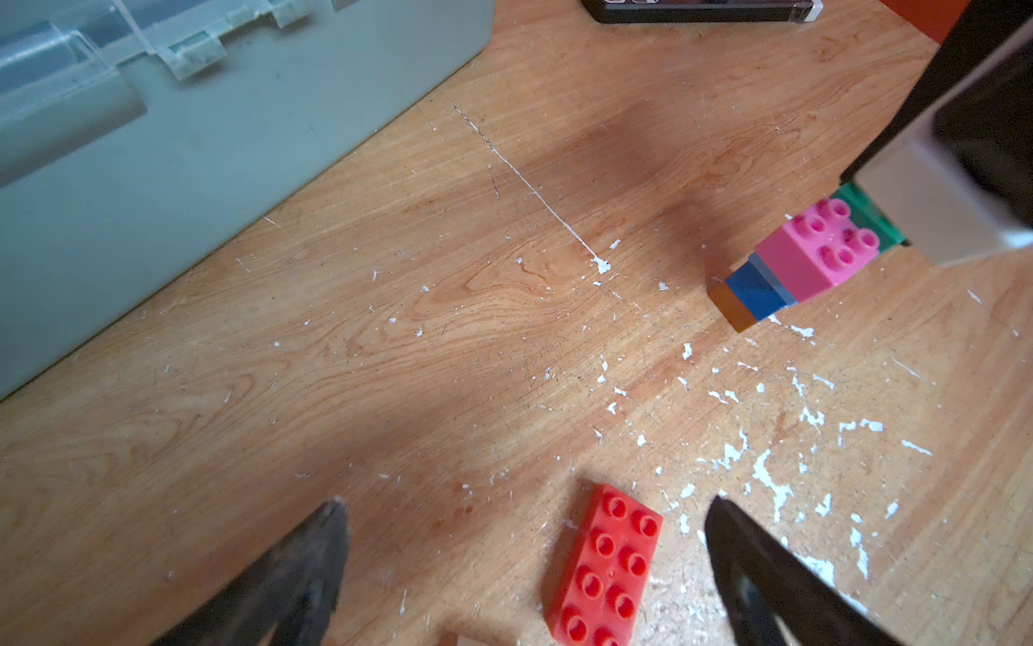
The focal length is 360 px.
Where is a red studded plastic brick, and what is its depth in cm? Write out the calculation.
Position in the image: (597, 602)
Opposite edges: (570, 558), (644, 587)
Apparent span = sqrt((644 - 570)^2 + (587 - 558)^2) = 79 px
True span ≈ 3.5 cm
Depth = focal length * true span / apparent span = 360 * 3.5 / 79 = 15.9 cm
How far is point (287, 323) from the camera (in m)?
0.212
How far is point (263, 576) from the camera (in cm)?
6.9
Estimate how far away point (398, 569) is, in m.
0.173
